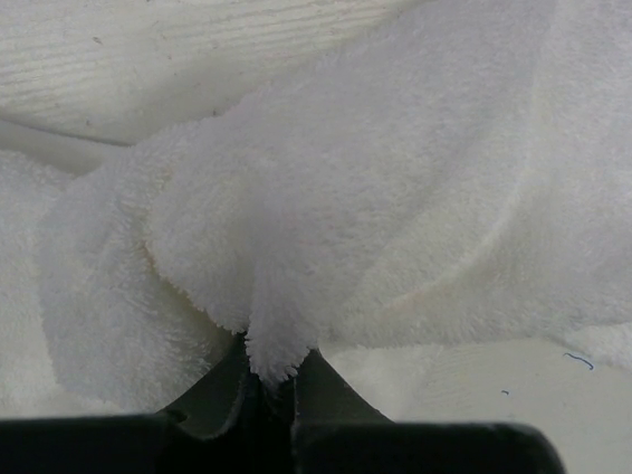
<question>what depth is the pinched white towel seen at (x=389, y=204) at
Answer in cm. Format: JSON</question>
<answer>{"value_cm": 16.1}</answer>
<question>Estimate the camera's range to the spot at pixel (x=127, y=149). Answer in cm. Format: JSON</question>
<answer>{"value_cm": 15.3}</answer>
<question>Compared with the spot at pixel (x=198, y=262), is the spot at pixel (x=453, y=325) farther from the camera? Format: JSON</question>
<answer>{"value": true}</answer>
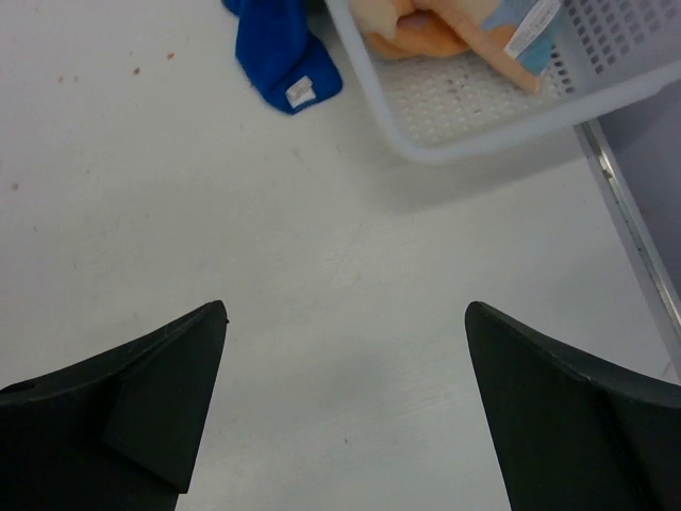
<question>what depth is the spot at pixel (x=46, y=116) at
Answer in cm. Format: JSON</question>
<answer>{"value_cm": 40.4}</answer>
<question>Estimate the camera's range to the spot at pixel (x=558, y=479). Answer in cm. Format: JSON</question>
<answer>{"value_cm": 8.5}</answer>
